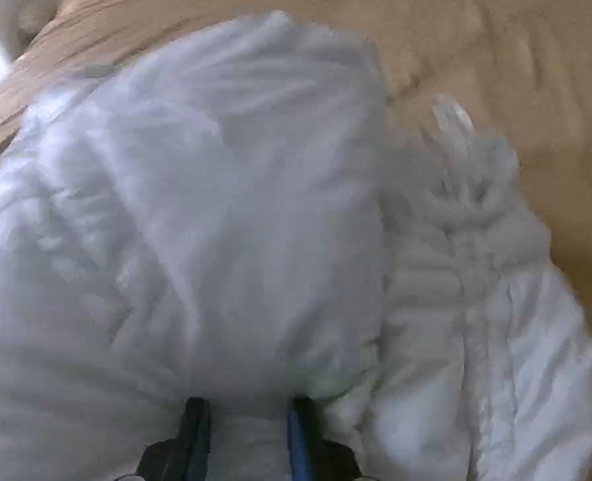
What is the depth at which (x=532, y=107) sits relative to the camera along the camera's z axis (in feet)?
0.95

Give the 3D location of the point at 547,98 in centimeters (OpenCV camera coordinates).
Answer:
(22.8, -13.6, 29.9)

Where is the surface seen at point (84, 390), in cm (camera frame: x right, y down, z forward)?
(-6.4, 4.4, 10.5)

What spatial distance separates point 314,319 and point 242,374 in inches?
1.07

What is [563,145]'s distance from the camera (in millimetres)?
257

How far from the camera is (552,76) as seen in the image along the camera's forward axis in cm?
32.9

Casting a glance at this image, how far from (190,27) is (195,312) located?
0.57 metres

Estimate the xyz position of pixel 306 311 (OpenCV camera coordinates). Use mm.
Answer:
(3, 21, 120)

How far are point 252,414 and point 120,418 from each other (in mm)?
41

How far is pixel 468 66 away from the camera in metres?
0.35

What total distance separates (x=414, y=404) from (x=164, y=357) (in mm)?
82

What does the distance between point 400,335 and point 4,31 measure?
1.54 meters

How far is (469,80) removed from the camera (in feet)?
1.07

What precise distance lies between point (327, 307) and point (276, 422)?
0.129 ft

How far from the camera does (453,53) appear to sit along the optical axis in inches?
14.59

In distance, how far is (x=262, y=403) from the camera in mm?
116

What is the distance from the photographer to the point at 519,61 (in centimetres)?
35.3

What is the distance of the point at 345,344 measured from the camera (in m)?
0.12
